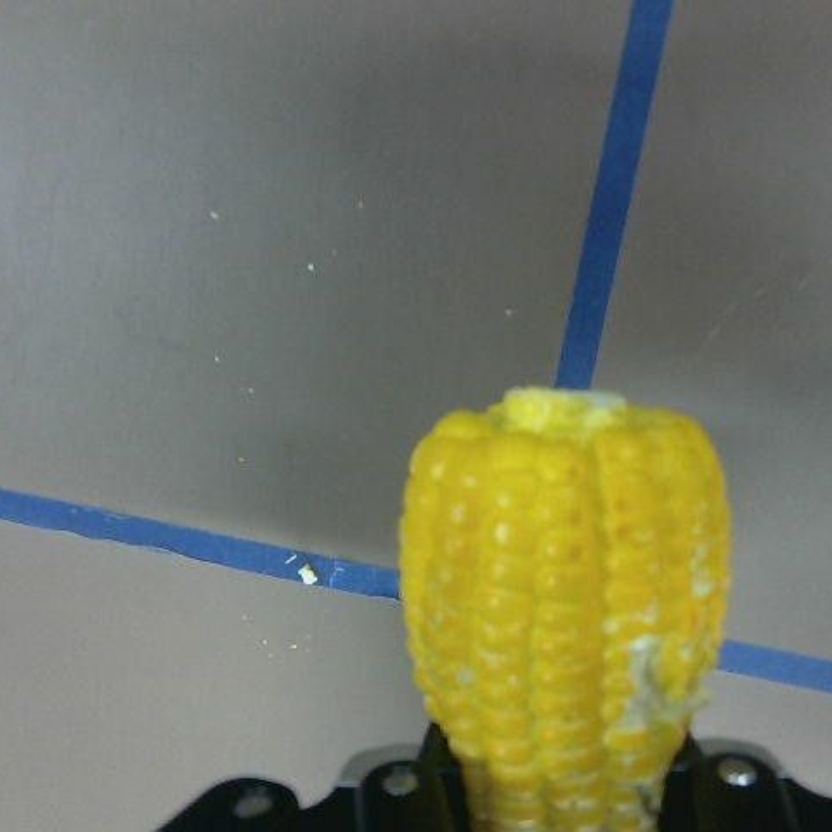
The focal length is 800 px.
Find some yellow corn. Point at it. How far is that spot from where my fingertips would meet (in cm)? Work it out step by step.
Where the fingertips would meet: pixel (543, 707), depth ≈ 16.0 cm
Yellow corn: pixel (567, 524), depth ≈ 10.8 cm
Ahead = object depth − fingertip depth = 10.8 − 16.0 = -5.2 cm
Right of the fingertips ≈ -0.1 cm
Down from the fingertips ≈ -4.3 cm
Straight-line distance = √(ahead² + right² + down²) = √((-5.2)² + (-0.1)² + (-4.3)²) = 6.7 cm
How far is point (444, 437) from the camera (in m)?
0.121
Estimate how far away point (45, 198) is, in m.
0.227
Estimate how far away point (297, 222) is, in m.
0.222
